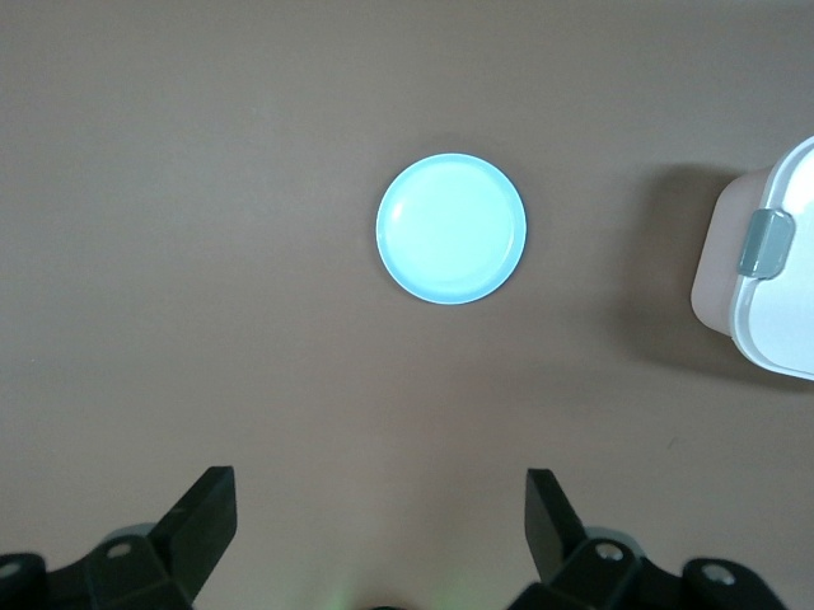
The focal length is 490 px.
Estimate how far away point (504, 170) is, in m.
0.618
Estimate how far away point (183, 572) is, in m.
0.119
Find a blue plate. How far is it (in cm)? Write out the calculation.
Pixel: (450, 223)
Edge pixels: (451, 154), (451, 304)
Size in the image = 304 − 154 = 150 px
True size ≈ 18.5 cm
Depth = focal length × true size / size in the image = 490 × 18.5 / 150 = 60.4 cm
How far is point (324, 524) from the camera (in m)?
0.699
